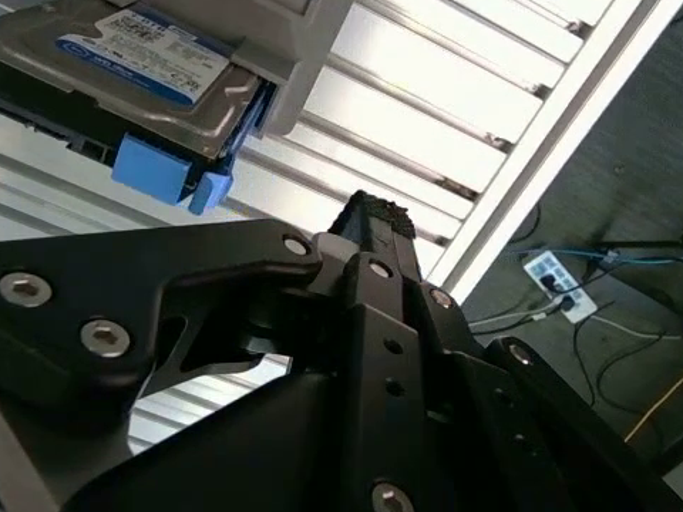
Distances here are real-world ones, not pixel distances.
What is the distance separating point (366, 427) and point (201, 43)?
286 millimetres

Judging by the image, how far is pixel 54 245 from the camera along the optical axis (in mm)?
80

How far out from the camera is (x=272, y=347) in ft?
0.367

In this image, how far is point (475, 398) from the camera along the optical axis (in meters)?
0.090

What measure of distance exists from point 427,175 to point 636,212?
111.3cm

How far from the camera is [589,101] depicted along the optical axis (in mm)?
350

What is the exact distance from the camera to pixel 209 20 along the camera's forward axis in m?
0.324

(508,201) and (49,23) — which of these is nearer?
(49,23)

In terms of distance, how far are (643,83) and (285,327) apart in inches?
50.18

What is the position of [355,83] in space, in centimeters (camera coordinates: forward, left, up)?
(35.1, -0.8, 10.7)

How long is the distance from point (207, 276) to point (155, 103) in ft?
0.510

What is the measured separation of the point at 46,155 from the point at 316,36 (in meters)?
0.205

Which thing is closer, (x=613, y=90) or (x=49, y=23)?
(x=49, y=23)

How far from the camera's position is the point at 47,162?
1.268 feet

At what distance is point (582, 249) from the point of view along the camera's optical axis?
1.359 m

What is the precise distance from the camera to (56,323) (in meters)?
0.070

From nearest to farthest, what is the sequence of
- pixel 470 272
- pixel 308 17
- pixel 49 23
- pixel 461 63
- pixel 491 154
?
pixel 49 23 → pixel 308 17 → pixel 461 63 → pixel 491 154 → pixel 470 272

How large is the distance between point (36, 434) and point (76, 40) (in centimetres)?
21.6

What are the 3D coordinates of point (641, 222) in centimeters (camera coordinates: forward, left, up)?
(131.8, -70.0, 7.8)

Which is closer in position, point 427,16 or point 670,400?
point 427,16

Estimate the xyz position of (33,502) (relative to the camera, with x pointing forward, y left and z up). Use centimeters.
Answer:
(6.4, 3.5, -2.8)

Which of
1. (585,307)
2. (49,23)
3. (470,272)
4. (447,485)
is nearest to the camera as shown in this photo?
(447,485)

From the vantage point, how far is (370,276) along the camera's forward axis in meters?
0.117
